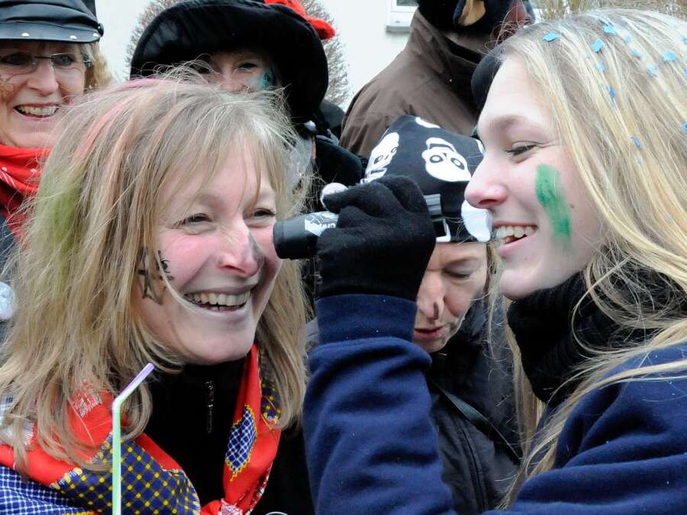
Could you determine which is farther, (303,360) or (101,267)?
(303,360)

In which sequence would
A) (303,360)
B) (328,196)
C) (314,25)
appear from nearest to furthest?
1. (328,196)
2. (303,360)
3. (314,25)

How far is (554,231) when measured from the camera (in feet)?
5.60

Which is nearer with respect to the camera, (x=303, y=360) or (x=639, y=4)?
(x=303, y=360)

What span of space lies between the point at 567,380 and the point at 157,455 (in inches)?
36.1

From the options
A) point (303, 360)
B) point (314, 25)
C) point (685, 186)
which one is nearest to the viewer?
point (685, 186)

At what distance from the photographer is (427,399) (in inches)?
65.4

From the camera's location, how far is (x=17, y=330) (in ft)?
6.84

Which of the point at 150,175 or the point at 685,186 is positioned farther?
the point at 150,175

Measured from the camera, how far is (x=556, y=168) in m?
1.68

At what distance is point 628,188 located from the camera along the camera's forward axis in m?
1.61

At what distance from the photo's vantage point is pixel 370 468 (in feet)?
5.10

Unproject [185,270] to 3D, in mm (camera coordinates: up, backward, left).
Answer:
(-28, -1989, 351)

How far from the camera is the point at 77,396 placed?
6.40 feet

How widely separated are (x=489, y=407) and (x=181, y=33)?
68.3 inches

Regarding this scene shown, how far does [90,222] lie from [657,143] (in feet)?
3.97

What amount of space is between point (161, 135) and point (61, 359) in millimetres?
549

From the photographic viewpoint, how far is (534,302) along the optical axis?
5.56 ft

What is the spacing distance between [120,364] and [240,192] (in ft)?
1.55

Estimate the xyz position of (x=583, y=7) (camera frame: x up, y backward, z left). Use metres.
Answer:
(1.63, -5.85, -1.57)

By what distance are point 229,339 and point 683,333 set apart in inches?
39.1

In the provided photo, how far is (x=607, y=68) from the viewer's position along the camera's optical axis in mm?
1682

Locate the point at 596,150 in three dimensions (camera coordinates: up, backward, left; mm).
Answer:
(195, -1635, -463)
